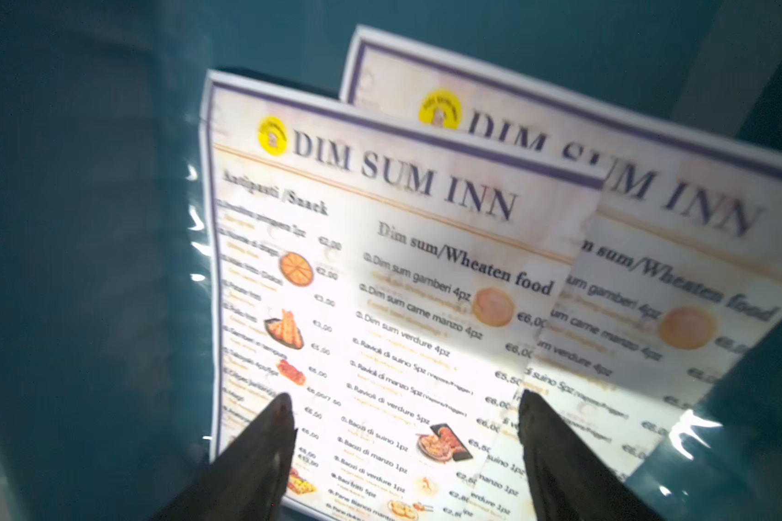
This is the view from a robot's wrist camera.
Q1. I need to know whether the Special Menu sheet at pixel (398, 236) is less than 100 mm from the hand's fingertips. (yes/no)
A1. Yes.

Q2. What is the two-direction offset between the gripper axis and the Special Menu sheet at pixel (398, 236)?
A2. 3 mm left, then 40 mm up.

